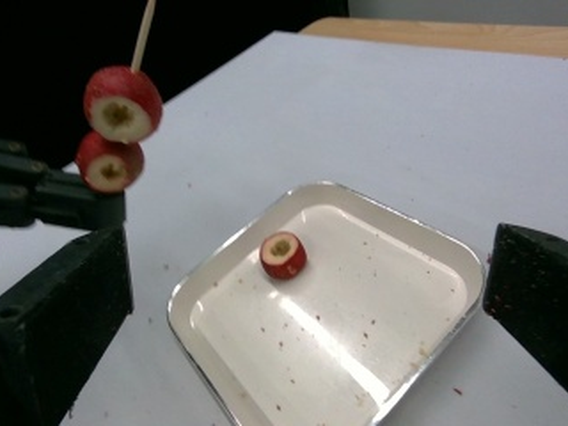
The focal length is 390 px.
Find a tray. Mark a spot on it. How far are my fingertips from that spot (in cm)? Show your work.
Where the fingertips would meet: pixel (301, 235), depth ≈ 11.2 cm
Tray: pixel (393, 391), depth ≈ 18.4 cm
Ahead = object depth - fingertip depth = 18.4 - 11.2 = 7.2 cm
Right of the fingertips ≈ 5.0 cm
Down from the fingertips ≈ 7.9 cm
Straight-line distance = sqrt(ahead^2 + right^2 + down^2) = sqrt(7.2^2 + 5.0^2 + 7.9^2) = 11.8 cm
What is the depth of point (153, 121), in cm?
16.0
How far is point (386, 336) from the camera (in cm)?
20.5
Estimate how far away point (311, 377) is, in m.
0.20
